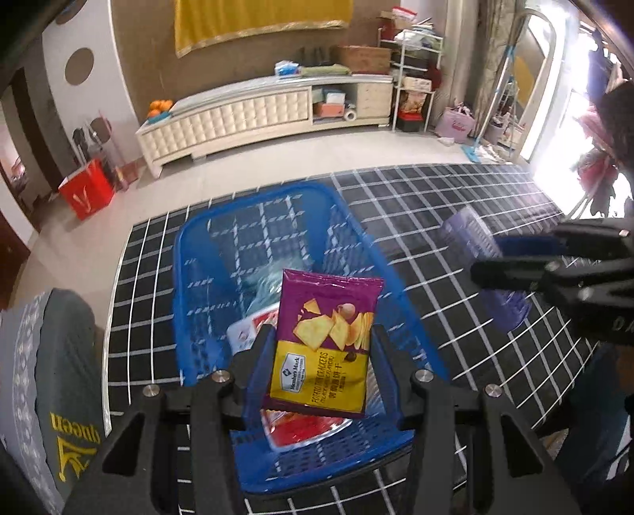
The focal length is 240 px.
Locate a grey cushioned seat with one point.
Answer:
[52,369]

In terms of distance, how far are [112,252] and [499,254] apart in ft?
4.979

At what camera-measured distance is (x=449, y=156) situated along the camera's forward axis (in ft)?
4.577

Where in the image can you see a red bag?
(87, 190)

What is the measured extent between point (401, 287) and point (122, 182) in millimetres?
1977

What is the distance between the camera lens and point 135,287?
0.331 m

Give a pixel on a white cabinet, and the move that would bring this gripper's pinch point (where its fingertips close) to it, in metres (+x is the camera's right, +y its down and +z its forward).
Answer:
[254,115], offset (-0.407, -0.962, 1.121)

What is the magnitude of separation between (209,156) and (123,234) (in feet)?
2.512

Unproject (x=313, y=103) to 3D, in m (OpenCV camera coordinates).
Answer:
(-0.047, -1.075, 1.351)

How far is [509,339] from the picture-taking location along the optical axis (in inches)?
10.51

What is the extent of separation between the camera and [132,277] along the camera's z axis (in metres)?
0.343

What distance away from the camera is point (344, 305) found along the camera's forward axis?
0.119 meters

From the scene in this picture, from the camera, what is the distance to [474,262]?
0.111m

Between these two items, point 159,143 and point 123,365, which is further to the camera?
point 159,143

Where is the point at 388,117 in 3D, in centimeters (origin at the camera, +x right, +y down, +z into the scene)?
(50.3, -110.4, 150.9)

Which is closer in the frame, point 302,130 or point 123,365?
point 123,365

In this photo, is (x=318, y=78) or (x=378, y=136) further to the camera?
(x=378, y=136)

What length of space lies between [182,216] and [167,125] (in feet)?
3.915

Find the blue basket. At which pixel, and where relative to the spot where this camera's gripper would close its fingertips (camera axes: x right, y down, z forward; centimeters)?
(198, 254), offset (-13.2, -4.8, 11.2)

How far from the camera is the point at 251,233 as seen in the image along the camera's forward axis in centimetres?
28.1

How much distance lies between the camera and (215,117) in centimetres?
117.4
